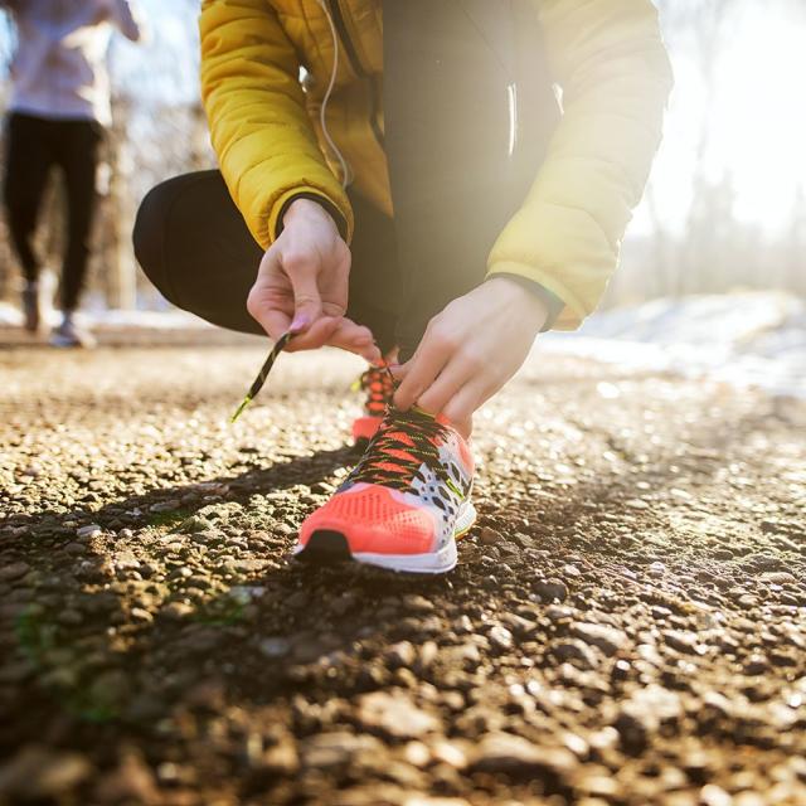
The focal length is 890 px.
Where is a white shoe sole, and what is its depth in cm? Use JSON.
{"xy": [398, 559], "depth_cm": 57.2}
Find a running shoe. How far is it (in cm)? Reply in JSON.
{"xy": [398, 500], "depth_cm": 59.7}
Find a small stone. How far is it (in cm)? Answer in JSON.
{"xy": [520, 757], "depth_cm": 44.6}
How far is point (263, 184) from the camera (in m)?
0.68
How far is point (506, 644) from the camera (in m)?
0.53
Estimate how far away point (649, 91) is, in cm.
61.7
